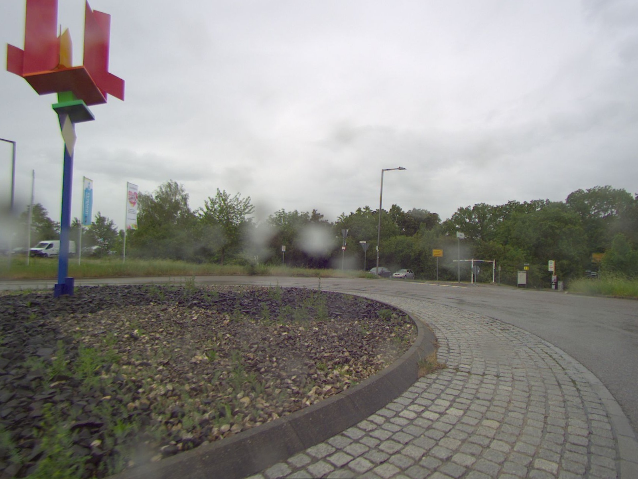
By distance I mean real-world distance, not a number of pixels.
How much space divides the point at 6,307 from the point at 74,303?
995mm

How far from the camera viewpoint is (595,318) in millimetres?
8766

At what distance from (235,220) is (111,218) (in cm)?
3729

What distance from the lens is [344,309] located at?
8021 millimetres

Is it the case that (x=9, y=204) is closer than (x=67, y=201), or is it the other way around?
(x=67, y=201)

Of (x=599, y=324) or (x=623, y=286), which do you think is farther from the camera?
(x=623, y=286)

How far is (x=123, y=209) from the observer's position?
35.5 meters

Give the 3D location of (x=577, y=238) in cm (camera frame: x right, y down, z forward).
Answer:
(4837, -12, 7343)

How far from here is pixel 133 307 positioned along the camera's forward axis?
23.3 feet

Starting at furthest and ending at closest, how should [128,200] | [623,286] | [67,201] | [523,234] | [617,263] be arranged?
[523,234] > [128,200] > [617,263] > [623,286] > [67,201]

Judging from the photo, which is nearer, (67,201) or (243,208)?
(67,201)

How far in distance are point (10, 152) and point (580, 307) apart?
1214 inches

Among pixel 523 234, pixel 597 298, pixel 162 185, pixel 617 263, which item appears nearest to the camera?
pixel 597 298

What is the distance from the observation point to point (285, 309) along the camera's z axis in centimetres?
799

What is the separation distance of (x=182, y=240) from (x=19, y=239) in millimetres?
37843

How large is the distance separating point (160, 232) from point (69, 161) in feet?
146

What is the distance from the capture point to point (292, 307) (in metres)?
7.66

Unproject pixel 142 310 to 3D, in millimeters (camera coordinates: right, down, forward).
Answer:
(-3170, 1223, 7063)

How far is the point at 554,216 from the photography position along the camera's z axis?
7066cm

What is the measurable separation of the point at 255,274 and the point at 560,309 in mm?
16574

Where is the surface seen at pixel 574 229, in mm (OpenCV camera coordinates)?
(46344, -1682, 71137)

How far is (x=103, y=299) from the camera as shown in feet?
25.6

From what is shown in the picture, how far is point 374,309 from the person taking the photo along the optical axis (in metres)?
8.18
